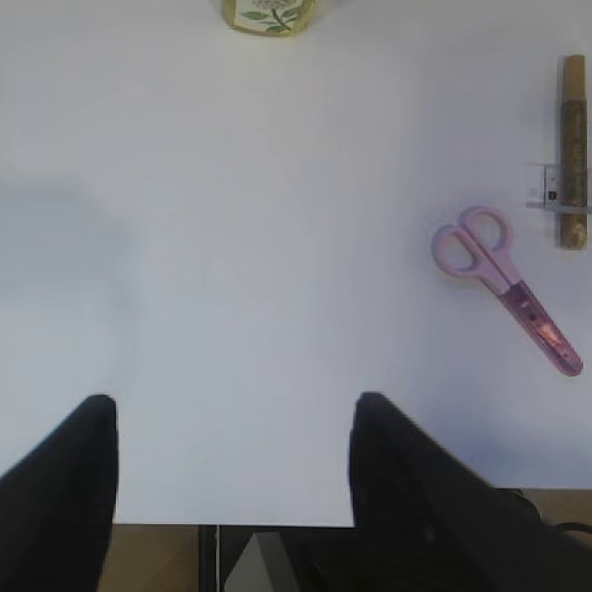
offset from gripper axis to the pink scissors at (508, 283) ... 180 mm right, then 72 mm down
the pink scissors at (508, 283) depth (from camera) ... 394 mm
